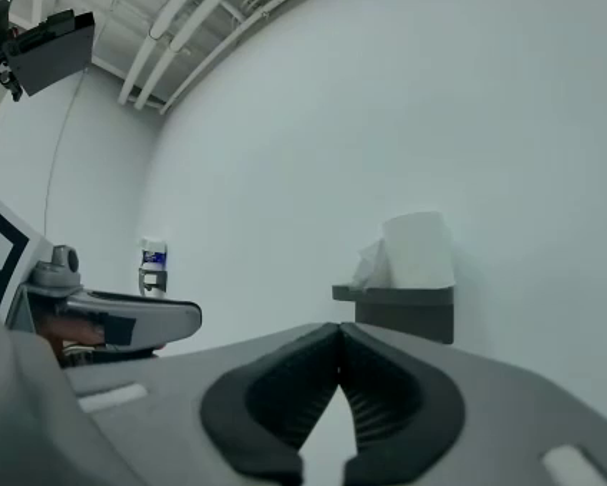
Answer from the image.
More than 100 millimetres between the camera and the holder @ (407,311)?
Yep
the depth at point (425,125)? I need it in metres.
It's roughly 0.340 metres from the lens.
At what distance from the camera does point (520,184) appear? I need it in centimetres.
Roughly 22.8 centimetres from the viewpoint.
